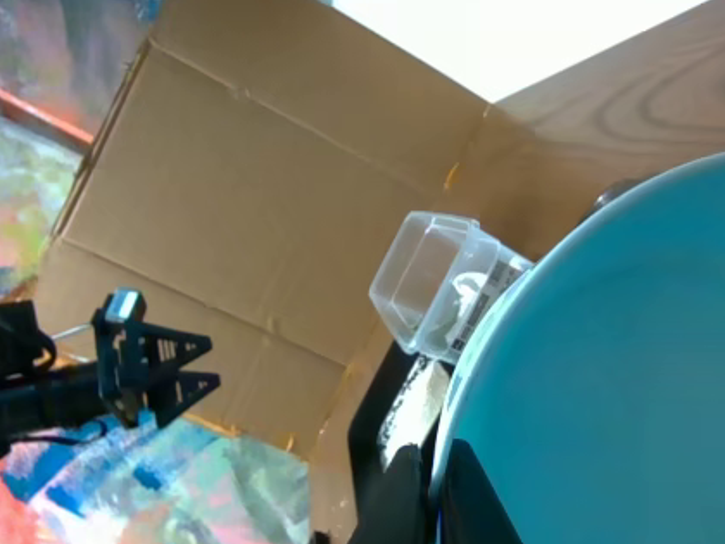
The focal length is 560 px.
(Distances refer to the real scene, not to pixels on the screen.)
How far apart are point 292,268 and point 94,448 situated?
51.9 cm

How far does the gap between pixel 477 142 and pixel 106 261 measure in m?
0.714

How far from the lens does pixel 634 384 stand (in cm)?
12.2

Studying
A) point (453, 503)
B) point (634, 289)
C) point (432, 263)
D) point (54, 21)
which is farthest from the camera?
point (54, 21)

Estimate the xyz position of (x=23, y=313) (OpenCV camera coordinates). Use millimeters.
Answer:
(-313, 39, 552)

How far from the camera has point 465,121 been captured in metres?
1.093

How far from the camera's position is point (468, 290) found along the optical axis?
1.572 ft

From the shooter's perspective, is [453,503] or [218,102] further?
[218,102]

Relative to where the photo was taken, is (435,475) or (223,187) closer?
(435,475)

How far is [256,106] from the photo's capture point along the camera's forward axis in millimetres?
1052

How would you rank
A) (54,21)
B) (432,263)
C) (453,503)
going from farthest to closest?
(54,21) → (432,263) → (453,503)

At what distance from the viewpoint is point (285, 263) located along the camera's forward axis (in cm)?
109.5

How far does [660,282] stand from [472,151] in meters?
0.968

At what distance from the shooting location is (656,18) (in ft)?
1.788

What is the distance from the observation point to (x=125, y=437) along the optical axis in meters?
1.131

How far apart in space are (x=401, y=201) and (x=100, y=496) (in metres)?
0.827

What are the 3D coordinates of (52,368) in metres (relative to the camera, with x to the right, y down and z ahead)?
(-0.304, 0.096, 0.583)

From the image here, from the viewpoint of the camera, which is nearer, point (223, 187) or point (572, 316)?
point (572, 316)

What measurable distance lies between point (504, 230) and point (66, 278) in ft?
2.631

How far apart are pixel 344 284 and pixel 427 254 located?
0.360 metres

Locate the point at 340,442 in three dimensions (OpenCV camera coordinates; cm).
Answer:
(-3.5, 29.3, 96.2)

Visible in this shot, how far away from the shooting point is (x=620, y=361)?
121 mm

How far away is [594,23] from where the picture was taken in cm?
62.2
